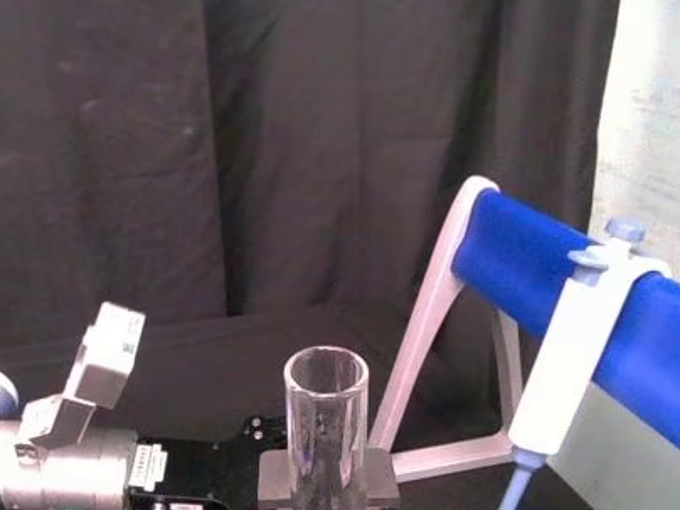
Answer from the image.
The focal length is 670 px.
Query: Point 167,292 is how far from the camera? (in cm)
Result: 83 cm
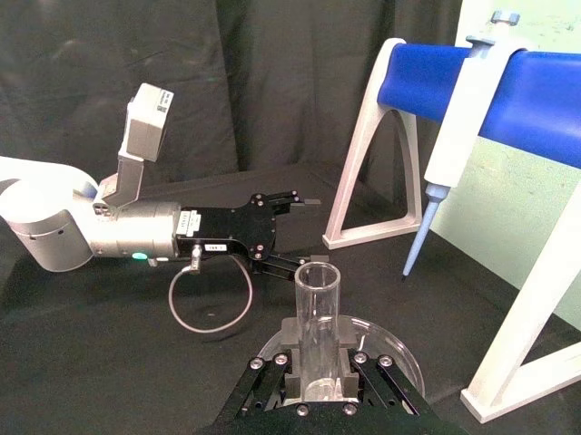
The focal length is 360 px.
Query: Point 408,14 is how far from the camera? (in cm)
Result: 71 cm
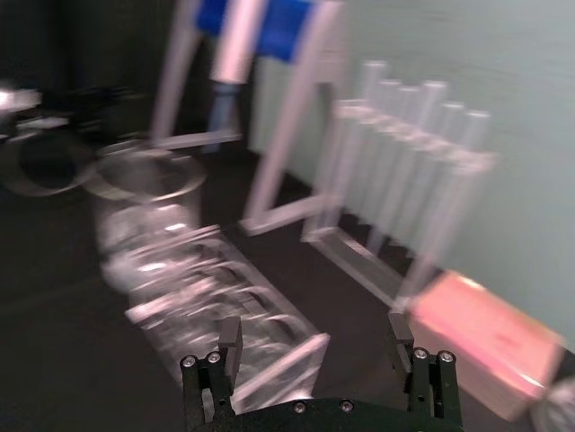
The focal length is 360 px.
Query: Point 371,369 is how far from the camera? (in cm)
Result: 33 cm
